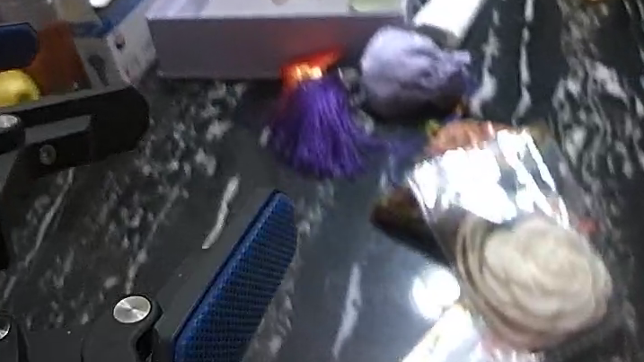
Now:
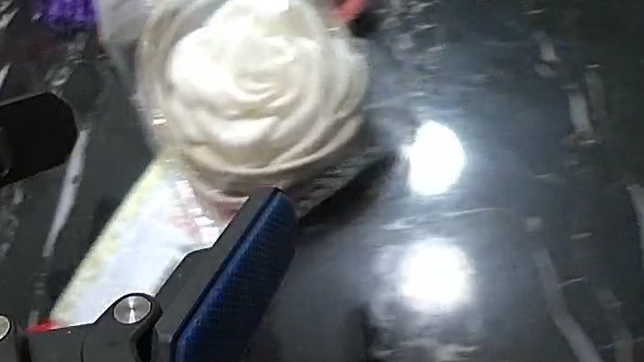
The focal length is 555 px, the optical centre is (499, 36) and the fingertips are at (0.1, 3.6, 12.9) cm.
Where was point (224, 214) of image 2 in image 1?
[517, 350]
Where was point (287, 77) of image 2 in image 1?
[574, 277]
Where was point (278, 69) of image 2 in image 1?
[569, 272]
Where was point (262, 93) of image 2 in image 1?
[559, 285]
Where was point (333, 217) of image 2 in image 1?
[574, 358]
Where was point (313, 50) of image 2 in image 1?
[586, 263]
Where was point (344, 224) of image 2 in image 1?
out of view
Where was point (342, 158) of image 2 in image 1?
[593, 326]
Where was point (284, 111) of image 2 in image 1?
[570, 297]
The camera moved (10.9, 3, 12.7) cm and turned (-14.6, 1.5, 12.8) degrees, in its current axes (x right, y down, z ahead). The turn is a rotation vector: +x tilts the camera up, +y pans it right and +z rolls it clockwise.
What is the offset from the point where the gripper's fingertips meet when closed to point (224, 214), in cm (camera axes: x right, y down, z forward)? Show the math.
Match in image 1: (517, 350)
Lens distortion: too large to triangulate
Depth ~ 13.9 cm
Right of the camera ~ -7.9 cm
Down from the camera ~ 5.1 cm
From the fingertips = (right, down, depth) - fingertips = (-7.9, 5.1, 13.9) - (0.1, 3.6, 12.9) = (-8.0, 1.5, 1.0) cm
Would the fingertips close on that exact spot? no
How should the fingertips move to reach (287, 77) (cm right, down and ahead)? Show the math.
Match in image 1: (574, 277)
Lens distortion: too large to triangulate
Depth ~ 14.9 cm
Right of the camera ~ -6.0 cm
Down from the camera ~ 1.2 cm
From the fingertips = (right, down, depth) - fingertips = (-6.0, 1.2, 14.9) - (0.1, 3.6, 12.9) = (-6.1, -2.4, 2.0) cm
Would the fingertips close on that exact spot? no
